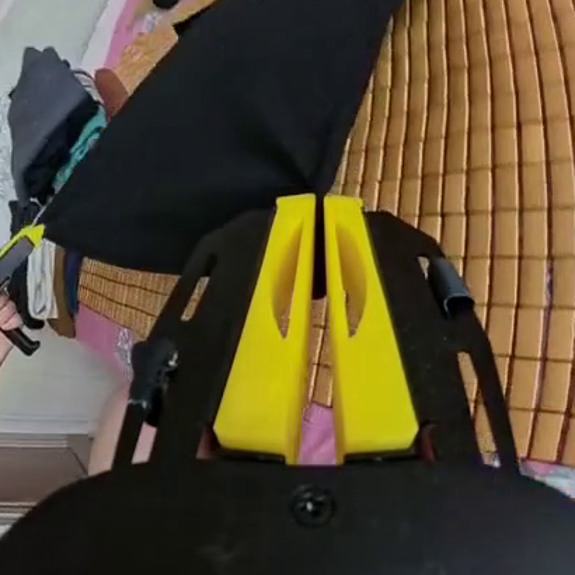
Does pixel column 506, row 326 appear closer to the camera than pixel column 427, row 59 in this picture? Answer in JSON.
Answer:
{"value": true}
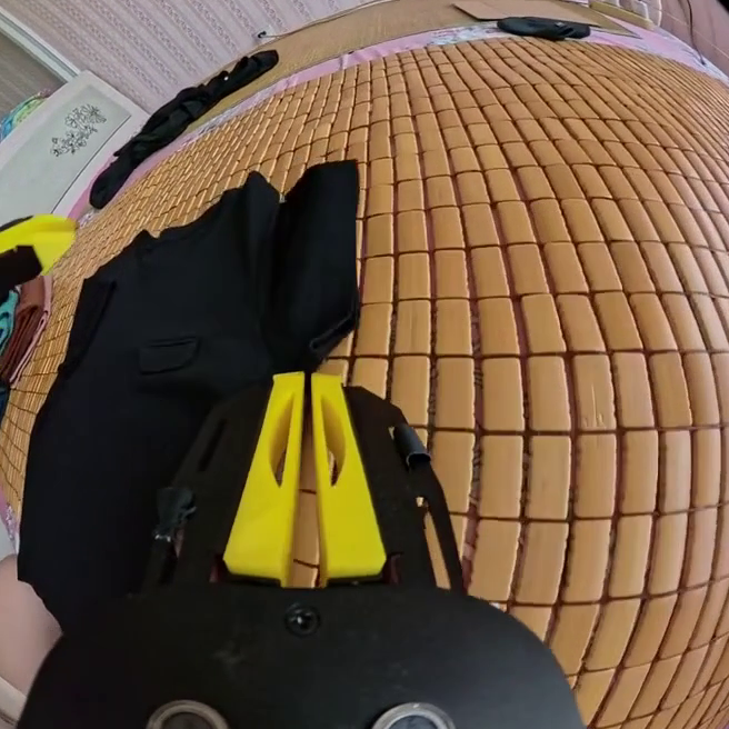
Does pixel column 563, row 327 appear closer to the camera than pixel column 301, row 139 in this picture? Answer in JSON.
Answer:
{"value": true}
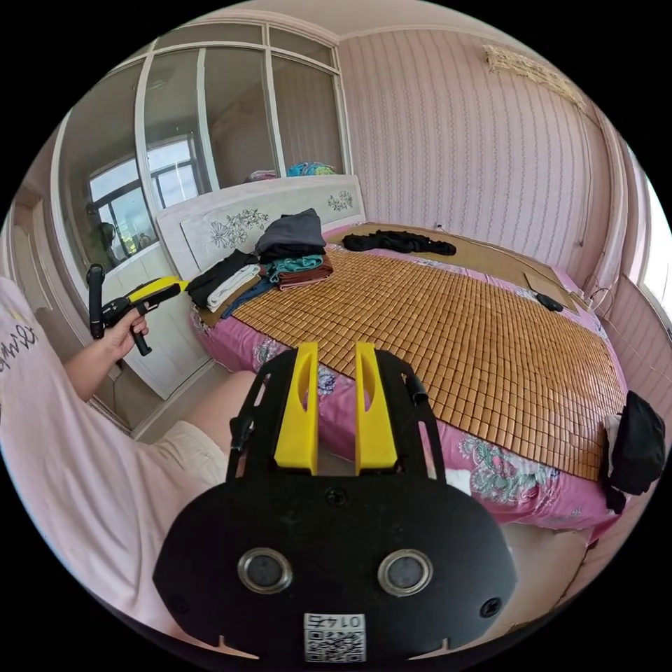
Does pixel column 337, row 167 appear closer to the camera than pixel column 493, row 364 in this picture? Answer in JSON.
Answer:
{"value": false}
